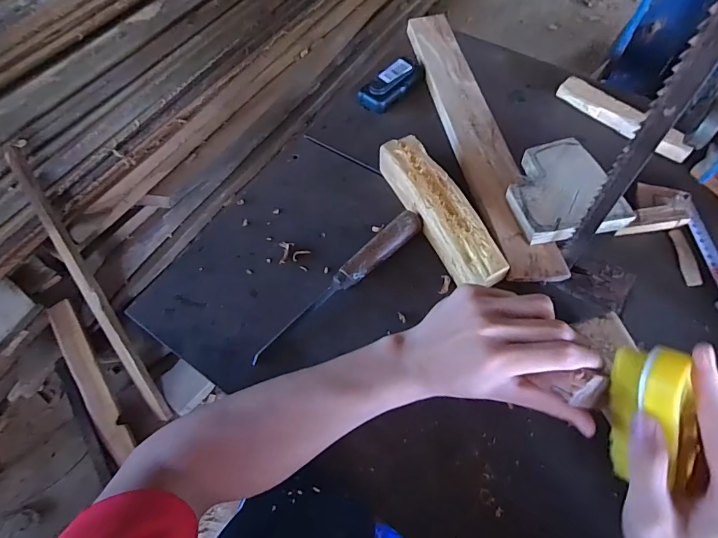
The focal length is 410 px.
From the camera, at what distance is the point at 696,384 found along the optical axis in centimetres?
24.9

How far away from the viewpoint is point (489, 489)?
0.363 m

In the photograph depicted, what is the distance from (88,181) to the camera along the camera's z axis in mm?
1088

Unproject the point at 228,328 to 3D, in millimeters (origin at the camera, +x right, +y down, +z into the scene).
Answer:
(-142, 65, 446)

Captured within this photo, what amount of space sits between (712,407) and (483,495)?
0.193 meters

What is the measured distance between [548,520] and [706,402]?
17.7 centimetres

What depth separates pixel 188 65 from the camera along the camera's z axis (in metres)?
1.210

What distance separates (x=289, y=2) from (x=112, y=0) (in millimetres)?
556

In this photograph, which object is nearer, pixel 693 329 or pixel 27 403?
pixel 693 329

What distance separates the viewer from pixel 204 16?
1.212m

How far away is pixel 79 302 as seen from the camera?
3.415 feet

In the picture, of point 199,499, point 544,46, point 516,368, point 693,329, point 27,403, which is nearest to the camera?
point 516,368

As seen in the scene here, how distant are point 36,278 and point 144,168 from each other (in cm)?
40.7

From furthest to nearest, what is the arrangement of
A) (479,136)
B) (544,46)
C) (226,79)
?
(544,46), (226,79), (479,136)

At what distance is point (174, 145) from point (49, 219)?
378mm

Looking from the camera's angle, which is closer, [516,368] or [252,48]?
[516,368]

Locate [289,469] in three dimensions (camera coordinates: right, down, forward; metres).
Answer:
(-0.059, 0.171, 0.349)

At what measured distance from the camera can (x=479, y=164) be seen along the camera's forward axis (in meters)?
0.504

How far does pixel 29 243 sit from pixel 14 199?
0.112 meters

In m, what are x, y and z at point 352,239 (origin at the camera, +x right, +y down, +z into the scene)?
(-0.007, -0.035, 0.487)

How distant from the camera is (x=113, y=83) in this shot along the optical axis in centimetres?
112.1

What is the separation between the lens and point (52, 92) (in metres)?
1.047

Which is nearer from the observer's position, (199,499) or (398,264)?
(199,499)
